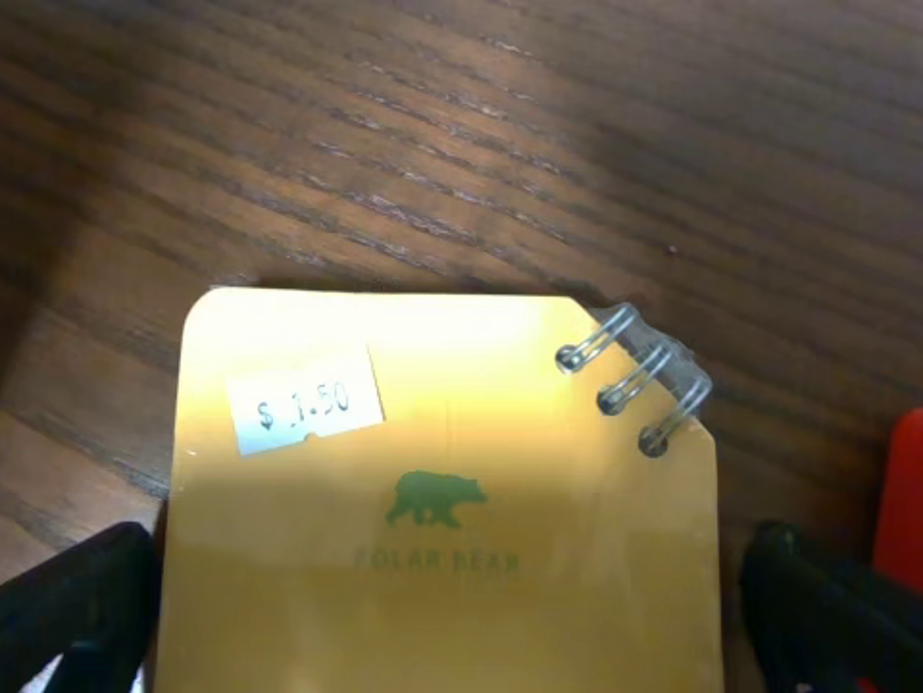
> Work out how far the yellow notebook at (443, 499) is from the white price sticker at (320, 401). In mm, please.
23 millimetres
> I'm curious how long the white price sticker at (320, 401) is. In mm, please.
22 millimetres
